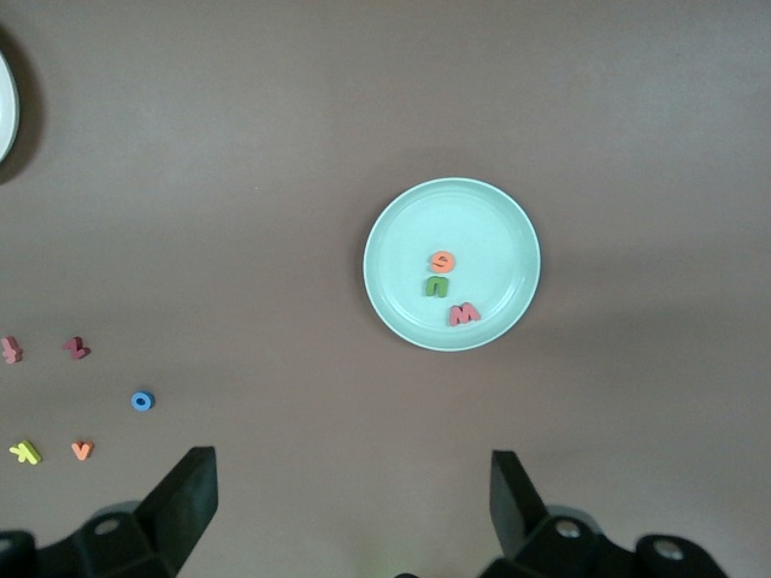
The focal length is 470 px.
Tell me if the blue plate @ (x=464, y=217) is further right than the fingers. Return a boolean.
true
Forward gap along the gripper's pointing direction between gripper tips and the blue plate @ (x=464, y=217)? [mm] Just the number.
378
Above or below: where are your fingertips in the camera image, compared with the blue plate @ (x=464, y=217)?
below
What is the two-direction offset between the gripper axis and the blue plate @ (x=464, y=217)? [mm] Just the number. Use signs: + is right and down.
100, -100
